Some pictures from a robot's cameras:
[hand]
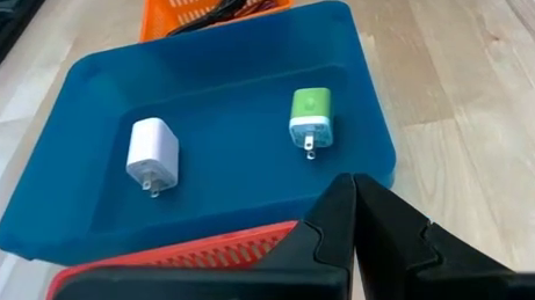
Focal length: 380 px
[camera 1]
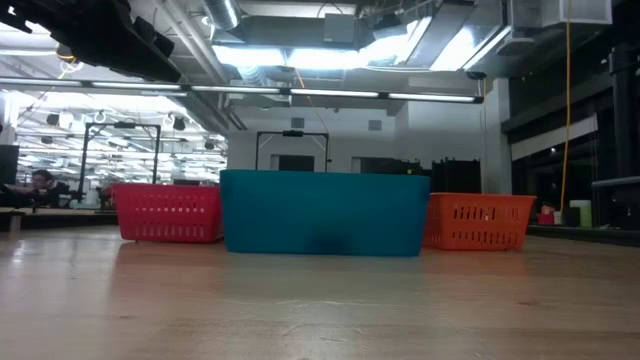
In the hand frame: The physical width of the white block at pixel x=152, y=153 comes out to 1.6 inches.
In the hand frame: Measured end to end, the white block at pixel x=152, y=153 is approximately 2.5 inches.
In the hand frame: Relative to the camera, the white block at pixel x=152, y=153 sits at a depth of 11.2 inches.
